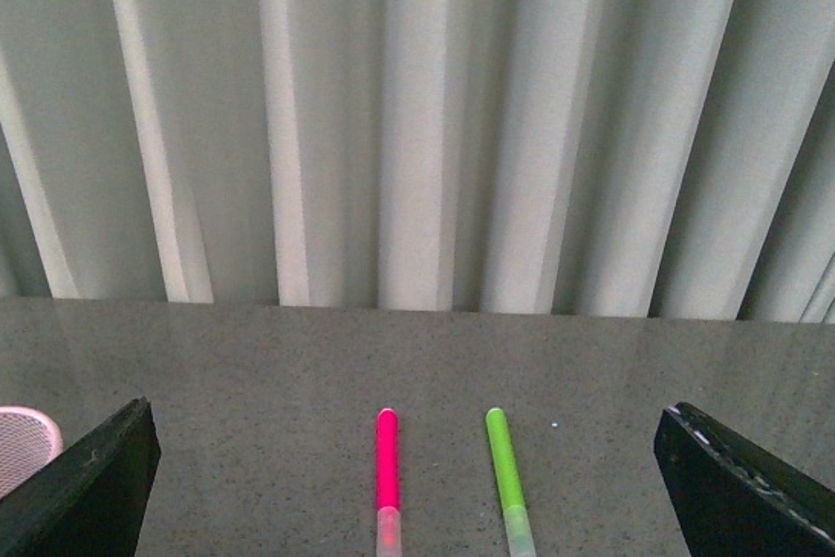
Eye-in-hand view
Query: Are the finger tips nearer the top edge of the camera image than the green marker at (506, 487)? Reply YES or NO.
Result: YES
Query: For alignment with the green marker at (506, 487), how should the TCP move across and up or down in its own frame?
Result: 10.3 centimeters to the right and 26.5 centimeters down
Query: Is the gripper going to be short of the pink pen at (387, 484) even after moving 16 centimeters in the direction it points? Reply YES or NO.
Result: YES
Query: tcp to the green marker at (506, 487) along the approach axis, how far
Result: about 21.9 centimeters
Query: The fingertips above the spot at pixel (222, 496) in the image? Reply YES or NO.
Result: YES
